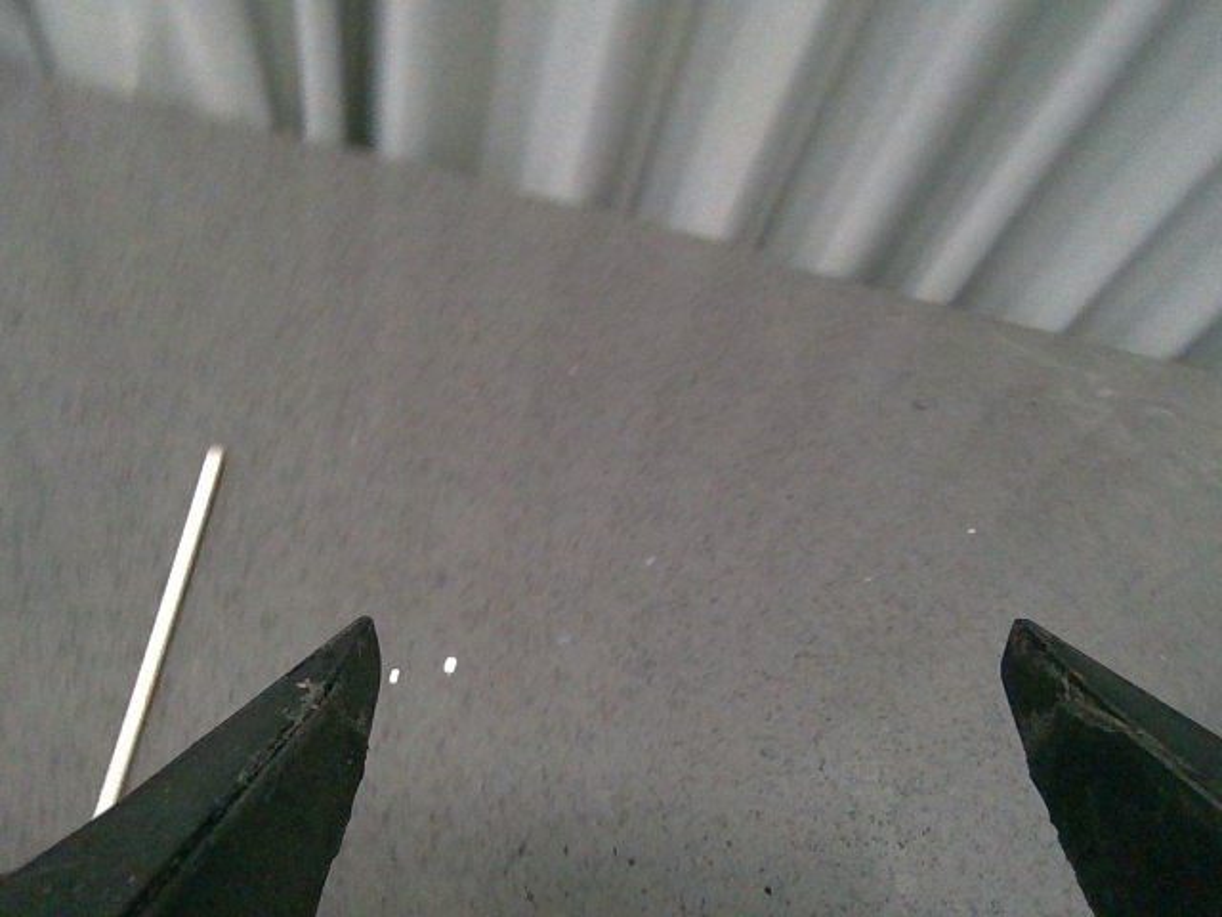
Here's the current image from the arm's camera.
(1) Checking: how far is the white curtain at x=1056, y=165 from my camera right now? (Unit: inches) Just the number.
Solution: 23.9
